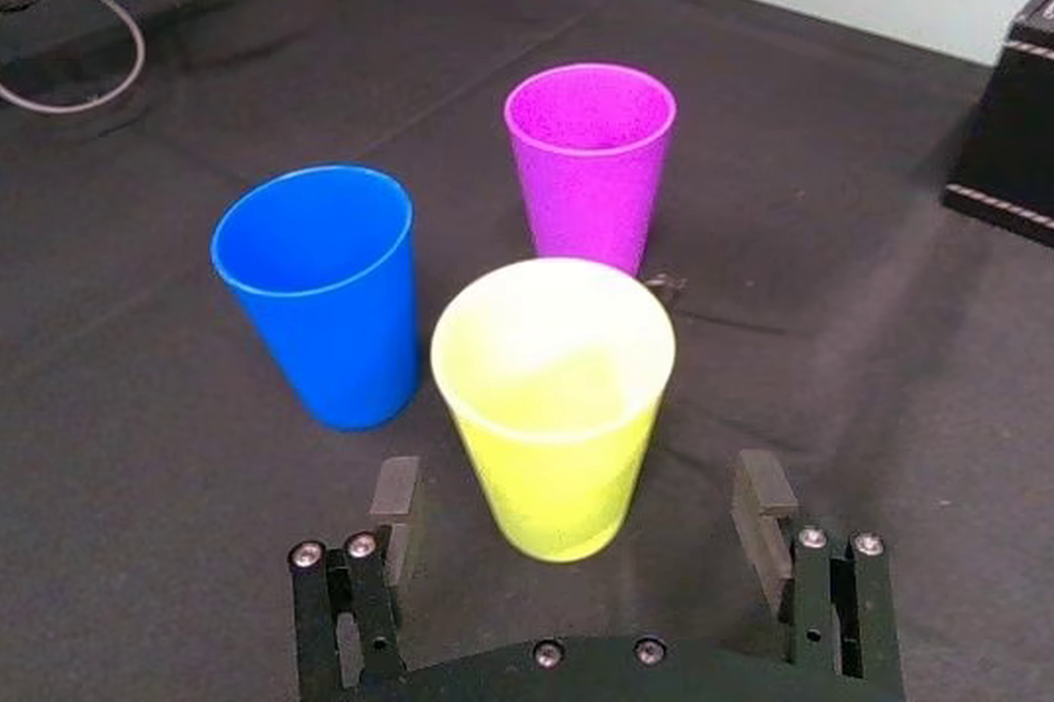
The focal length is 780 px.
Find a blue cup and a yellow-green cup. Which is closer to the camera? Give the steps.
Blue cup: pixel (315, 250), depth: about 28.7 cm
Yellow-green cup: pixel (554, 348), depth: about 24.2 cm
Comparison: 24.2 < 28.7
Closer to the camera: yellow-green cup
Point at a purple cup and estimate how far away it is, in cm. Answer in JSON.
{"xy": [589, 124], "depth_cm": 33.3}
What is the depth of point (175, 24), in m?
0.553
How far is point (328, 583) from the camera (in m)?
0.149
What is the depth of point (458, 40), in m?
0.516
